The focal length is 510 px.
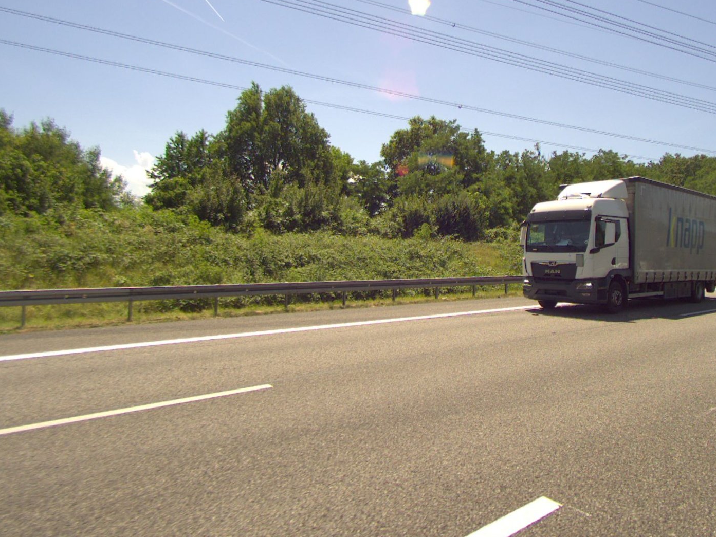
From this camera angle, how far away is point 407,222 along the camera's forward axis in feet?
101

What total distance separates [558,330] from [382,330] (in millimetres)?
3537

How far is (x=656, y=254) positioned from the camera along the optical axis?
1421 cm

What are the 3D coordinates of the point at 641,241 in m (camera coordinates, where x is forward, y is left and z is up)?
(13.84, -8.06, 0.72)

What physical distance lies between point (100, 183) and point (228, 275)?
32.0m

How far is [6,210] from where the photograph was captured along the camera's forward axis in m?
20.5

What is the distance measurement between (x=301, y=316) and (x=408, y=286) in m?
7.75

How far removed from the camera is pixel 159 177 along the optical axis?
48.5 m

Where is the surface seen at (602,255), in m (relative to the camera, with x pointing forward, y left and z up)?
(12.85, -6.42, 0.32)

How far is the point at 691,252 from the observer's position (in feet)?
51.4

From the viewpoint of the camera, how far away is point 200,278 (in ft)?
51.4

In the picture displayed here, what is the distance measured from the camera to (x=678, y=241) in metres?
15.1

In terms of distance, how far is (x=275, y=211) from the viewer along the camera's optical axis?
85.8ft

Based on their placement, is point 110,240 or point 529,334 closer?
point 529,334

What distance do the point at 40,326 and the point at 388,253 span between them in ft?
43.8

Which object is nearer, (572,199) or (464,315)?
(464,315)

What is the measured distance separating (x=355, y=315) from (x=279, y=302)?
418 centimetres

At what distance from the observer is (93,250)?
15.7 metres

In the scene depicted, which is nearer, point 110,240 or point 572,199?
point 572,199

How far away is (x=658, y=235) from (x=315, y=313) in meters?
10.2

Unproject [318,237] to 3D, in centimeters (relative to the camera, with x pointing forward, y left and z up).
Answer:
(2154, 160, 125)

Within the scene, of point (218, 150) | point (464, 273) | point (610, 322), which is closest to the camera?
point (610, 322)

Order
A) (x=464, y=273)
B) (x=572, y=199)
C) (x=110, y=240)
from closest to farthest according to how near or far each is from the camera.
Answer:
(x=572, y=199)
(x=110, y=240)
(x=464, y=273)
